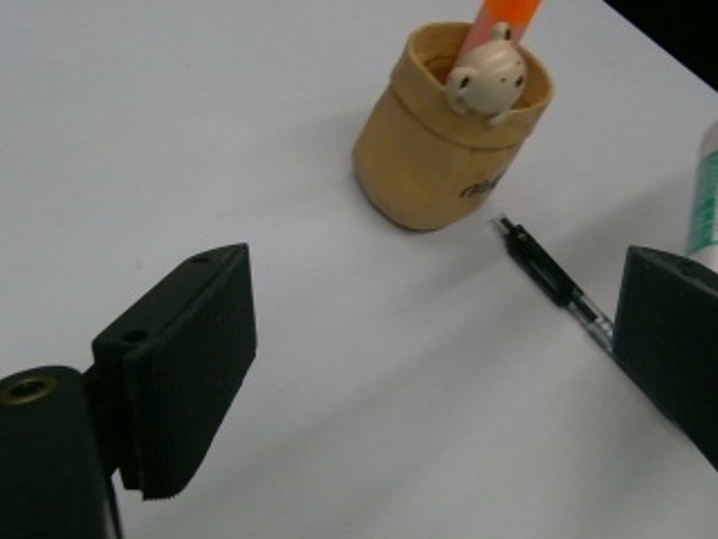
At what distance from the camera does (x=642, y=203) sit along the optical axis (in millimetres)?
322

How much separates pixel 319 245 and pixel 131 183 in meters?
0.089

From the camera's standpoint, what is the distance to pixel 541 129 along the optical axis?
0.340 metres

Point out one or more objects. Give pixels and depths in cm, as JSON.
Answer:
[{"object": "black pen", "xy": [550, 279], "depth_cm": 25.0}]

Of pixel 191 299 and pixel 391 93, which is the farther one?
pixel 391 93

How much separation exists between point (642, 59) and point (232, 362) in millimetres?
526

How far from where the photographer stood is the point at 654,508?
0.198m

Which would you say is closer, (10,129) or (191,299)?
(191,299)

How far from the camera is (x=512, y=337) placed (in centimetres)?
23.2

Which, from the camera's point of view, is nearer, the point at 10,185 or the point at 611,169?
the point at 10,185

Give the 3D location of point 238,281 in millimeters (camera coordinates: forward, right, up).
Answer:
(96, -23, -2)

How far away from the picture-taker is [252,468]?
17.4cm

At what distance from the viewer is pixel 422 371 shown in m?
0.210

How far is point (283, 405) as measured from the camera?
0.189 m

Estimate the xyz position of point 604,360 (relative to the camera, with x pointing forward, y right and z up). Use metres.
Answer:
(0.236, 0.125, -0.046)

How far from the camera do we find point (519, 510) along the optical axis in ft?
0.609

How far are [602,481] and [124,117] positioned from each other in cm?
28.1

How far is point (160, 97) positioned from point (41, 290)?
0.123 meters
